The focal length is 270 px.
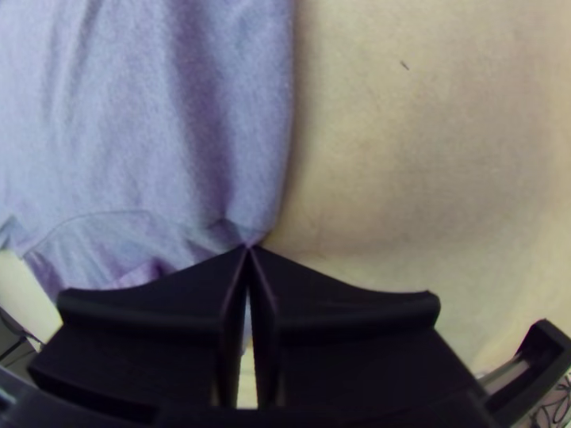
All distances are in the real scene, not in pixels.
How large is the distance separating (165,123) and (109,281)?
11.1cm

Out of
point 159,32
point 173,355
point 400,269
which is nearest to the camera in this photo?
point 173,355

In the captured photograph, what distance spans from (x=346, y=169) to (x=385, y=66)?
0.129ft

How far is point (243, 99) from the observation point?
88 millimetres

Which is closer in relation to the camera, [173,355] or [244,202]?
[173,355]

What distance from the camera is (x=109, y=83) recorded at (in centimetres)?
9.3

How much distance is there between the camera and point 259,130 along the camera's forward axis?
0.091m

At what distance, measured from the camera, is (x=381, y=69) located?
8.0cm

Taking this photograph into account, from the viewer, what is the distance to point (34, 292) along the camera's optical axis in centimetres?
19.8

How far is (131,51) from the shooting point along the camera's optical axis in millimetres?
86

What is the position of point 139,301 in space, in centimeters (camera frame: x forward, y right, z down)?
(4.3, -2.6, 1.7)

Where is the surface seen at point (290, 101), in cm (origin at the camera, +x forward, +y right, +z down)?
(8.7, 0.2, -3.8)

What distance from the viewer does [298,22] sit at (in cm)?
7.7

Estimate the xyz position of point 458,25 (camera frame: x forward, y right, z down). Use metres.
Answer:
(0.067, 0.067, -0.065)

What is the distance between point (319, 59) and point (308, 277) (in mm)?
70

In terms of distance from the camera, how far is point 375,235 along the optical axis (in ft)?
0.341

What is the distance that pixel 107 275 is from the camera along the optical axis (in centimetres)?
13.9

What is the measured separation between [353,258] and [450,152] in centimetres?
5.7

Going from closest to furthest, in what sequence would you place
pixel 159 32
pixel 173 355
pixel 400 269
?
pixel 173 355, pixel 159 32, pixel 400 269

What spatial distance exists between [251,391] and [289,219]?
0.139 meters

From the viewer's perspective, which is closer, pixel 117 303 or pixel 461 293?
pixel 117 303

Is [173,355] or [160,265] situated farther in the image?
[160,265]

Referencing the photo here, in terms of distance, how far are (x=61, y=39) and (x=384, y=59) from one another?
0.534 feet
